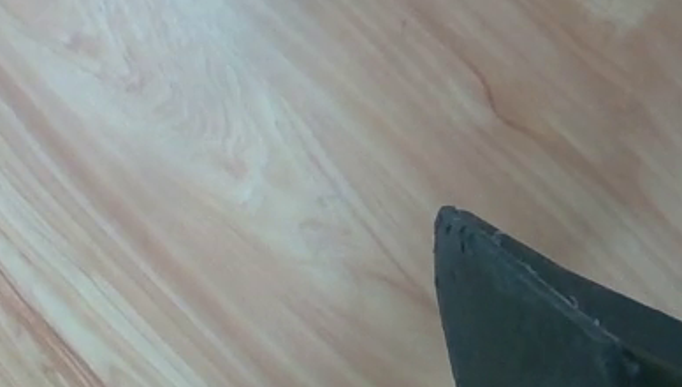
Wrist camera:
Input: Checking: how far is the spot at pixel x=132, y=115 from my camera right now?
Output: I'd estimate 10.6 in.
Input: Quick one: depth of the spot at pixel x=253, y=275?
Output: Estimated at 10.8 in.
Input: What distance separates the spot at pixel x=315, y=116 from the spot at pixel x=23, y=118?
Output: Close to 4.5 in.
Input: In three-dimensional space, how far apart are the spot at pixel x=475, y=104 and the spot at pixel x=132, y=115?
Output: Close to 4.7 in.
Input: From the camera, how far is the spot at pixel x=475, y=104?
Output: 9.8 in or so.
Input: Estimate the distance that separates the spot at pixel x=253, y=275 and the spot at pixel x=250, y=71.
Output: Approximately 2.9 in.
